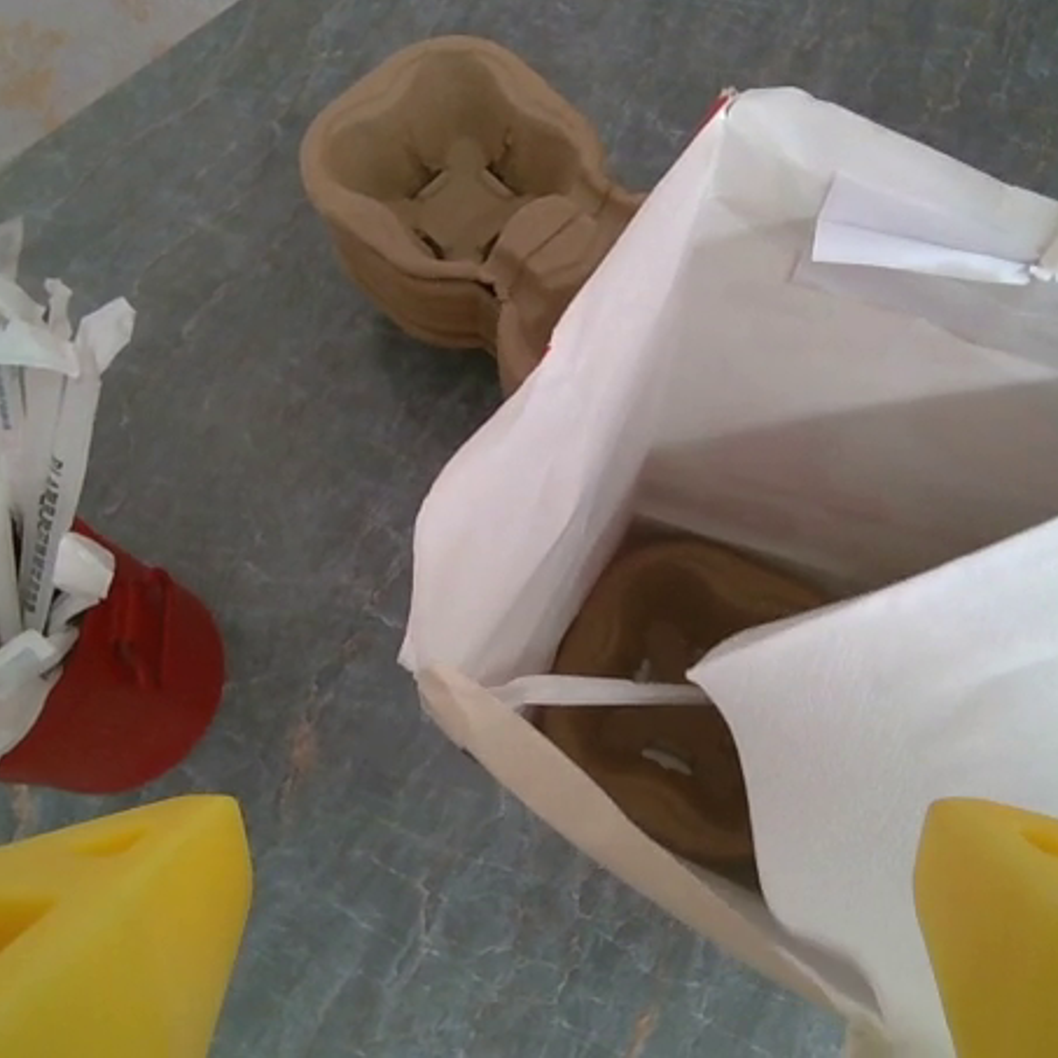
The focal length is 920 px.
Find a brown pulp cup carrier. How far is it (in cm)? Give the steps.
Pixel: (456, 183)
Edges: (372, 301), (558, 94)
Apparent size = √((558 - 372)² + (301 - 94)²) = 278 px
Physical size ≈ 11.2 cm
Distance from the camera = focal length × physical size / apparent size = 920 × 11.2 / 278 = 37.1 cm
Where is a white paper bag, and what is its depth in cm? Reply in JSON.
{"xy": [1028, 426], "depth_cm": 19.7}
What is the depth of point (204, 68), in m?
0.500
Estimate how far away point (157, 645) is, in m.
0.318
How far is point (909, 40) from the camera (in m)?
0.498
